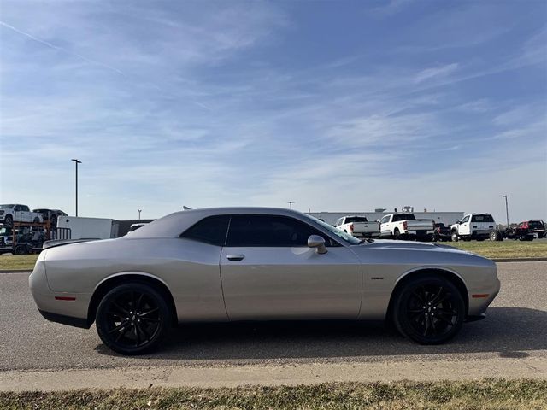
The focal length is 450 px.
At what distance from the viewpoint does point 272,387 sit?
11.7ft

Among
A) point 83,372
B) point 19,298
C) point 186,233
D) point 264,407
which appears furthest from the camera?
point 19,298

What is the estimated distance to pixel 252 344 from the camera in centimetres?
498

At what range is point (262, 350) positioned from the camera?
475 cm

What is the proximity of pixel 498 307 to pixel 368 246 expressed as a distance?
9.99 feet

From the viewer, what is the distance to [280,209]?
511 centimetres

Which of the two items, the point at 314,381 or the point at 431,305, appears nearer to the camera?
the point at 314,381

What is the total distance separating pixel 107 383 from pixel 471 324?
438 centimetres

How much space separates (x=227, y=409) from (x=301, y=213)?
2.41 metres

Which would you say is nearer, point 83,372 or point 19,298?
point 83,372

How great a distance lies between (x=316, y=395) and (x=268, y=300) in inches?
56.2

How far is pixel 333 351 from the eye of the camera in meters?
4.66

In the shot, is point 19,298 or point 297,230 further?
point 19,298

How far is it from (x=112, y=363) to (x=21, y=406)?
1.15 metres

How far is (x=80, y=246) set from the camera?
15.9 ft

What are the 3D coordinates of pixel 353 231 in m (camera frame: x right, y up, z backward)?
(5.03, -1.70, -28.62)

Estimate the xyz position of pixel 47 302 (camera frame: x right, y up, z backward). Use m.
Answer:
(-2.38, -1.03, -4.79)

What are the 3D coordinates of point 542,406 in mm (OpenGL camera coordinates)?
(1843, -1380, -3115)

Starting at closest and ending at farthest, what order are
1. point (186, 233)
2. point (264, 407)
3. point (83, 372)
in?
point (264, 407)
point (83, 372)
point (186, 233)

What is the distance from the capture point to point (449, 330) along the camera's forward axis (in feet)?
15.8

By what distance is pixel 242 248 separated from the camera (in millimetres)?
4812

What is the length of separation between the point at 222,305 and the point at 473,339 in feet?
9.19

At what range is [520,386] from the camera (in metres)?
3.46
